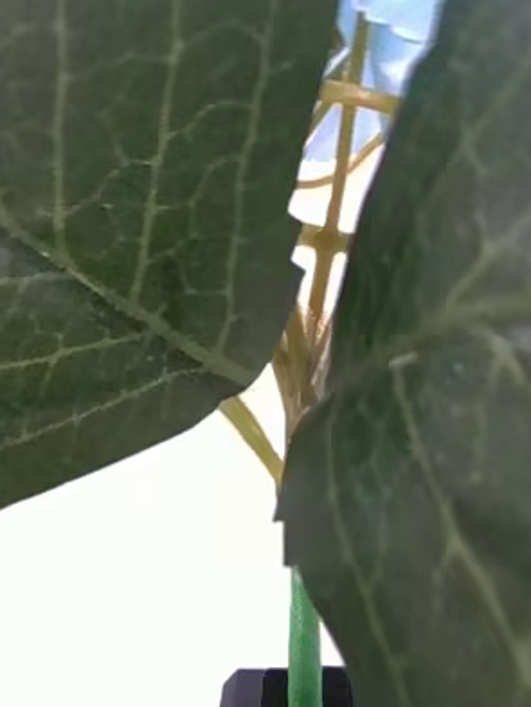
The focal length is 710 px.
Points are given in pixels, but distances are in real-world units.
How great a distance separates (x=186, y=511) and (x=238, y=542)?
5.2cm

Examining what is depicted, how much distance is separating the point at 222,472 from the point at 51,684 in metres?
0.16

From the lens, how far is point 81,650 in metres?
0.43

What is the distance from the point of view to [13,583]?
0.50m

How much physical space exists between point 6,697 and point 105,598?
80mm

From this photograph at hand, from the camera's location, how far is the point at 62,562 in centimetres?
48.7

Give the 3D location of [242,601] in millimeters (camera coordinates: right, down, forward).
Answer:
(-13, 137, 393)

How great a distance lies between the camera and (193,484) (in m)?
0.47

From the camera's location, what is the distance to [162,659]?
0.40 meters

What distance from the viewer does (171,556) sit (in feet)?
1.45

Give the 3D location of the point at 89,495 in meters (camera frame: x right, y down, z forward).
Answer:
(-0.126, 0.102, 0.516)

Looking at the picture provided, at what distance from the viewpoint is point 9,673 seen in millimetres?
446

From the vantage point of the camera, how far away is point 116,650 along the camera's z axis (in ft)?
1.37
